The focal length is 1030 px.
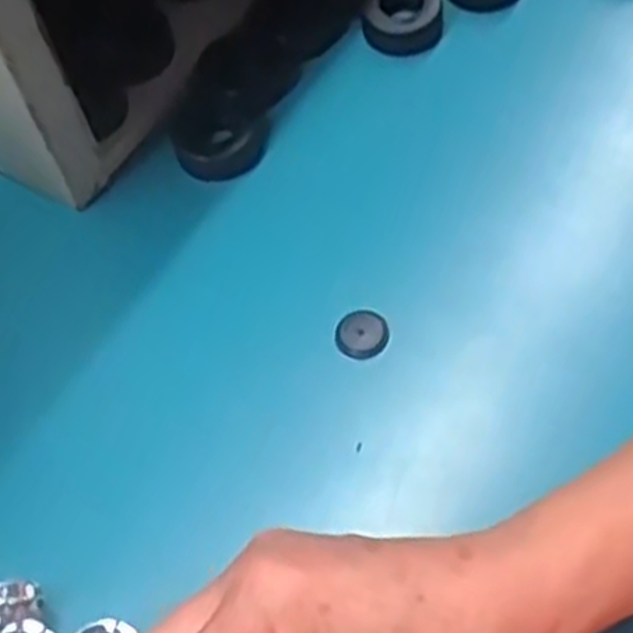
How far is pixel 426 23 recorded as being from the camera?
0.513 meters

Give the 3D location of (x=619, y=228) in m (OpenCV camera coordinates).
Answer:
(0.147, -0.042, 0.506)

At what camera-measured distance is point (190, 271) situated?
1.513ft

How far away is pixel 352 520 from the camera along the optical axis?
38.4 cm

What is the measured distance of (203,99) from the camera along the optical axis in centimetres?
50.2

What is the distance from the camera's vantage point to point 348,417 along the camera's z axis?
402 mm

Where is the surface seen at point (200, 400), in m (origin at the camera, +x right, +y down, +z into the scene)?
(-0.047, 0.035, 0.425)

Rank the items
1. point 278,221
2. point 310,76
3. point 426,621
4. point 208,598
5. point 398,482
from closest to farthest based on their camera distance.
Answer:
point 426,621
point 208,598
point 398,482
point 278,221
point 310,76

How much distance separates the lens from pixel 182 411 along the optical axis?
42.7cm

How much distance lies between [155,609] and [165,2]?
0.295 m

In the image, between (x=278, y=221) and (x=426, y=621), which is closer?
(x=426, y=621)

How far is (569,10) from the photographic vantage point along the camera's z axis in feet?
1.715

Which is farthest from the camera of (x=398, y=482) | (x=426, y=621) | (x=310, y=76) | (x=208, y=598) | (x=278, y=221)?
(x=310, y=76)

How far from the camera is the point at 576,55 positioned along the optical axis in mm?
499

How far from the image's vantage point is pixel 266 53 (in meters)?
0.517

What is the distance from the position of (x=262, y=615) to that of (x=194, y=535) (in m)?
0.141

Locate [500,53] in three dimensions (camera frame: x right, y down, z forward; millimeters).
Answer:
(88, -124, 511)

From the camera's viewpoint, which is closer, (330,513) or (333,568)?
(333,568)

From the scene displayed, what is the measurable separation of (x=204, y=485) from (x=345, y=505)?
0.199 feet

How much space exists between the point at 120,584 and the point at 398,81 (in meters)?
0.273

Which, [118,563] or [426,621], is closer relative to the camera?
[426,621]

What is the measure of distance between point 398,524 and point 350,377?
0.209 ft

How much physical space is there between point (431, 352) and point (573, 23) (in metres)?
0.196
